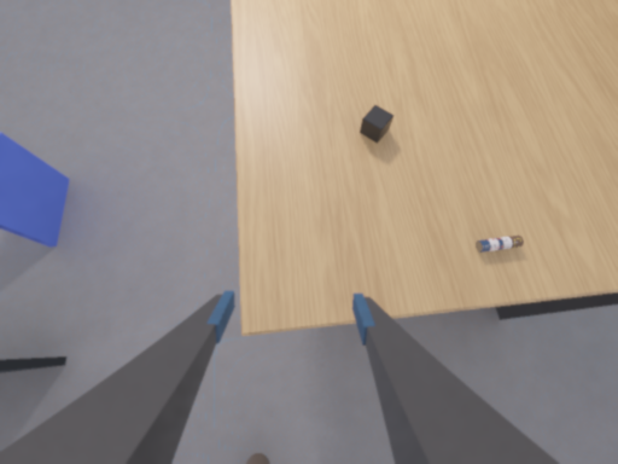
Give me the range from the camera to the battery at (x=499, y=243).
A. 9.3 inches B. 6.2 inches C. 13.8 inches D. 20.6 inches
C
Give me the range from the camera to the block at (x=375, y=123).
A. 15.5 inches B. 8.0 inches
A
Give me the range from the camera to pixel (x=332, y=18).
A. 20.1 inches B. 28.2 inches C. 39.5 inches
A
